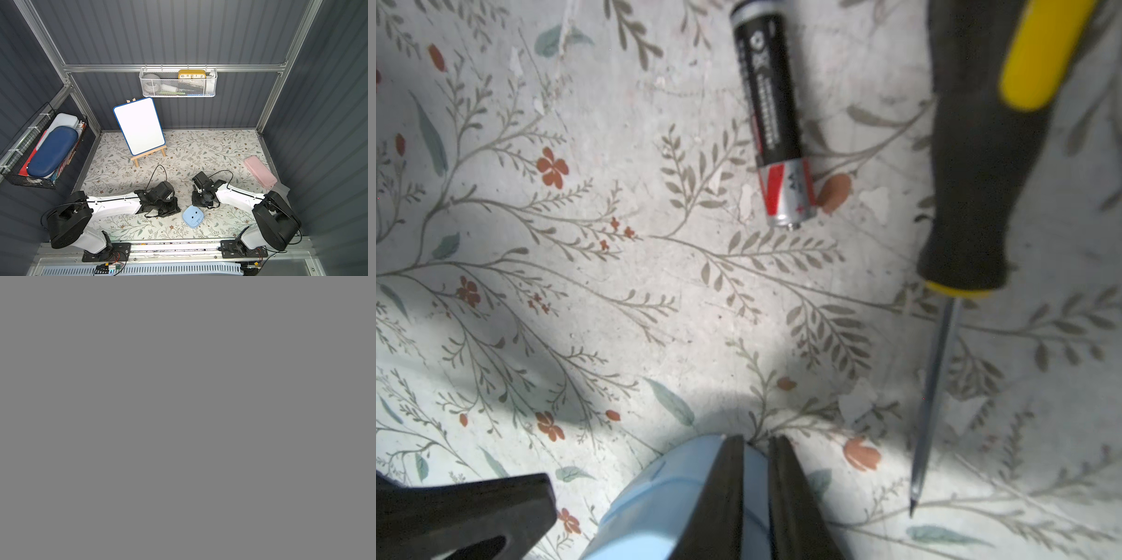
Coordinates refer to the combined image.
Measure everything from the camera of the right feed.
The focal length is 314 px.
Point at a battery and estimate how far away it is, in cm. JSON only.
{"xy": [773, 115], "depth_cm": 7.3}
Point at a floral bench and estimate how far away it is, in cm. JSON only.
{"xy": [568, 290], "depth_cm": 13.1}
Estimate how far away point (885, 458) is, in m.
0.103
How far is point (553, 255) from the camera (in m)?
0.128
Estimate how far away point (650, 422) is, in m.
0.137
